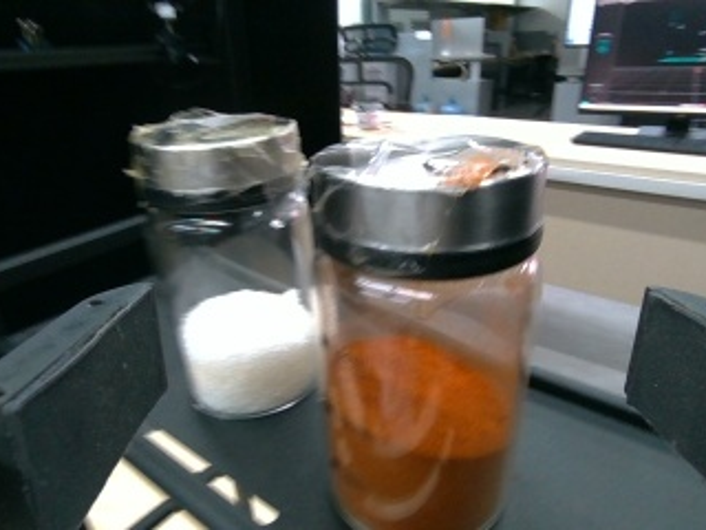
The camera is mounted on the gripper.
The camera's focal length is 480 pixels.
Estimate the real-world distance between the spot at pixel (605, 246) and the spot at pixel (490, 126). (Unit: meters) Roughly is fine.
0.7 m
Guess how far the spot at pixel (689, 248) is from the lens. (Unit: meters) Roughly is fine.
1.3 m
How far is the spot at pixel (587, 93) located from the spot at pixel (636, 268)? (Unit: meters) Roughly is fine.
0.7 m
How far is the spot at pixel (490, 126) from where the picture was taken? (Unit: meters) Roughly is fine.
1.9 m
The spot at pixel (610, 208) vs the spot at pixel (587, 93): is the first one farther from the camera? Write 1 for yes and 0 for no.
0
